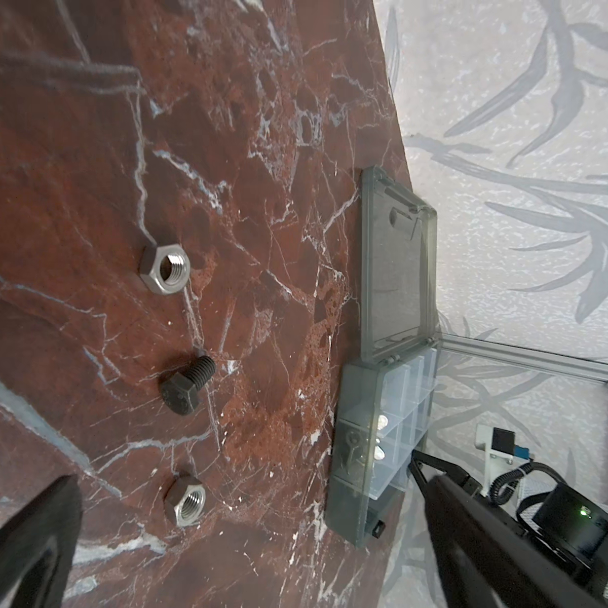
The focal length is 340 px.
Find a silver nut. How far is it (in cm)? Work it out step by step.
Pixel: (164, 264)
Edges: (162, 246), (167, 293)
Span in the image = √((167 - 162)² + (293 - 246)²) = 47 px
Real span ≈ 2.3 cm
Depth = focal length · real span / span in the image = 340 · 2.3 / 47 = 16.6 cm
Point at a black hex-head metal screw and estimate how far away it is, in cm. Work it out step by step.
Pixel: (178, 389)
Edges: (167, 404), (215, 370)
Span in the image = √((215 - 167)² + (404 - 370)²) = 59 px
Real span ≈ 3.5 cm
Depth = focal length · real span / span in the image = 340 · 3.5 / 59 = 20.2 cm
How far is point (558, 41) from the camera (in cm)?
34.0
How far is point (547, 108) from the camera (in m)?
0.391
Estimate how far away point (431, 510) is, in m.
0.092
